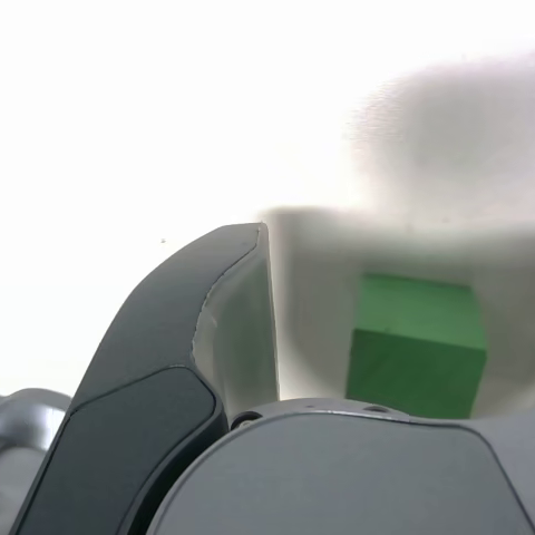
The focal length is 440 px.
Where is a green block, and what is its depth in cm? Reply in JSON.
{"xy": [418, 348], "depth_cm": 13.5}
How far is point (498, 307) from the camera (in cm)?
16.2
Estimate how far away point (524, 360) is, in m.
0.168
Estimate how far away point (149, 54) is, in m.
0.157
